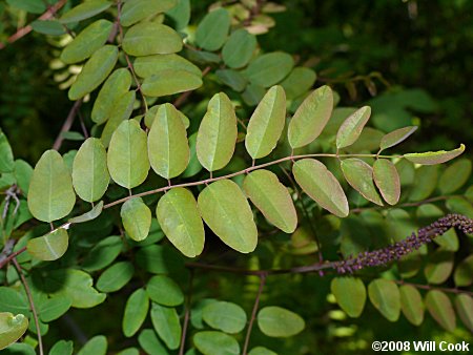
Do you know how wide the green leaflet at x=217, y=133 is? Answer in a sentence.
Side to side, the width of the green leaflet at x=217, y=133 is about 1.6 centimetres.
How long is the green leaflet at x=217, y=133? Answer in a sentence.
The longest visible dimension of the green leaflet at x=217, y=133 is 3.3 centimetres.
How far away from the viewer does the thin twig at x=67, y=124 sit? Answer in a sentence.
The thin twig at x=67, y=124 lies at roughly 52.9 centimetres from the camera.
So how far away from us is the green leaflet at x=217, y=133 in this picture? Answer in a sentence.
The distance from the camera to the green leaflet at x=217, y=133 comes out to 39.9 centimetres.
